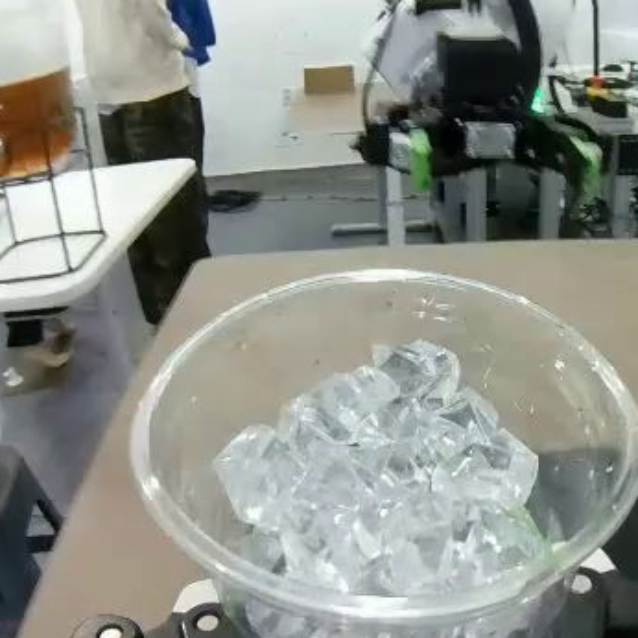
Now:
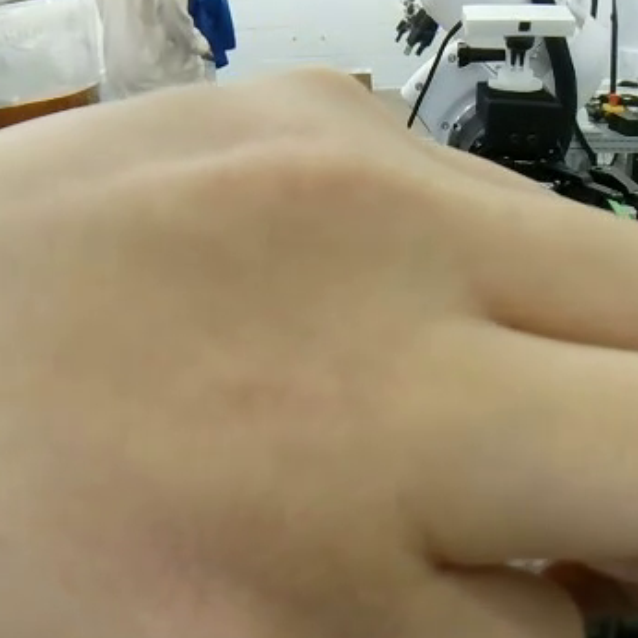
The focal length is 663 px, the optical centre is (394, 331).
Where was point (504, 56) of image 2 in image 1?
[460, 4]
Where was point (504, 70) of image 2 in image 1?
[462, 19]
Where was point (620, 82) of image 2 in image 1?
[603, 66]
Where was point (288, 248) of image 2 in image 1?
moved
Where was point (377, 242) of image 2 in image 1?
moved
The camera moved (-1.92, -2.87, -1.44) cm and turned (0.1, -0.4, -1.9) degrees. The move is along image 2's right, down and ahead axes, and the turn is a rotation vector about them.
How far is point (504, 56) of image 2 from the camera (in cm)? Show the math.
In image 1: (460, 4)
Lens distortion: too large to triangulate
Depth by eye ≈ 44.0 cm
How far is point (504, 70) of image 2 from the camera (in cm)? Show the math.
In image 1: (462, 19)
Lens distortion: too large to triangulate
Depth by eye ≈ 44.3 cm
